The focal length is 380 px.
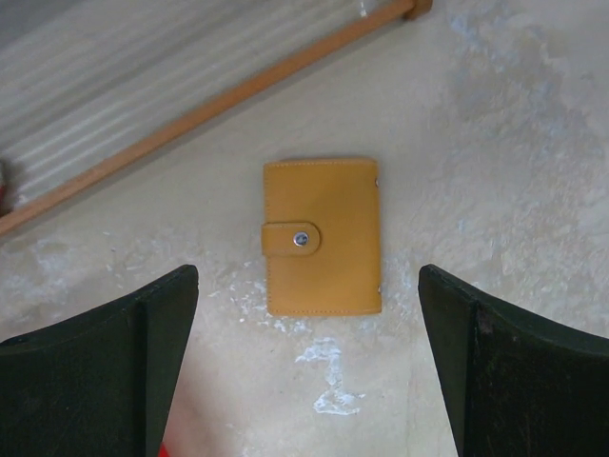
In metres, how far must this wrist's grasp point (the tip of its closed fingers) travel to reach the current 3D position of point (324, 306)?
0.103

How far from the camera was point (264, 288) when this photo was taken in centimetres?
27.1

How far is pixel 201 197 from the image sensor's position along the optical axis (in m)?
0.274

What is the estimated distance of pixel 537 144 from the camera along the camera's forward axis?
10.24 inches

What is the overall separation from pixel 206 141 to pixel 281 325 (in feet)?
0.475

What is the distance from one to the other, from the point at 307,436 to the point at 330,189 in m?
0.178

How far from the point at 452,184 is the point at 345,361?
0.483ft

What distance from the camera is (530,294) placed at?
0.855 ft

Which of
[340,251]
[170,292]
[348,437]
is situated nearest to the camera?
[170,292]

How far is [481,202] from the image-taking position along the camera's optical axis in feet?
0.861

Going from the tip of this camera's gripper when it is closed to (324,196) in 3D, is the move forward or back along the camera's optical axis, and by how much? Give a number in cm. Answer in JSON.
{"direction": "forward", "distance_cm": 10.0}

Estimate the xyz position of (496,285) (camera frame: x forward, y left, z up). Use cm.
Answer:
(26.2, -13.1, -3.6)

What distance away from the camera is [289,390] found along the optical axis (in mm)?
270

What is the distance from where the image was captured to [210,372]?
27.4cm

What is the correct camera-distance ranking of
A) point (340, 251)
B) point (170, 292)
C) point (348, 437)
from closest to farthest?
point (170, 292), point (340, 251), point (348, 437)

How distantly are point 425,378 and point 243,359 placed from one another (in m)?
0.132

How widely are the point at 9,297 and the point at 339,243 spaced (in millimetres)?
255

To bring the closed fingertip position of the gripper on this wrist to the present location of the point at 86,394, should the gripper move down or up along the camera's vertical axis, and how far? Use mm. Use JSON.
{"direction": "down", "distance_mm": 17}

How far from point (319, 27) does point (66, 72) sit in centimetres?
19.4

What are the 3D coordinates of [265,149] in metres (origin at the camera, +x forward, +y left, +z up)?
(0.271, 0.033, 0.061)

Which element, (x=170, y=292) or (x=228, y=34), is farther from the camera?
(x=228, y=34)

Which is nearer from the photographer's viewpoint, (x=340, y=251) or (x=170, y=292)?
(x=170, y=292)

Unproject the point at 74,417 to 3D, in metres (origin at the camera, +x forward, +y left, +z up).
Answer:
(0.073, 0.047, -0.036)

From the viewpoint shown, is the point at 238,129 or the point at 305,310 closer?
the point at 305,310

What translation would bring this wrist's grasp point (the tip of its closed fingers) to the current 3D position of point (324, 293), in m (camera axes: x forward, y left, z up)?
(0.098, -0.010, -0.024)

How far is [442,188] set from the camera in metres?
0.264

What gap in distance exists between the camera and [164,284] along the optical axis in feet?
0.395
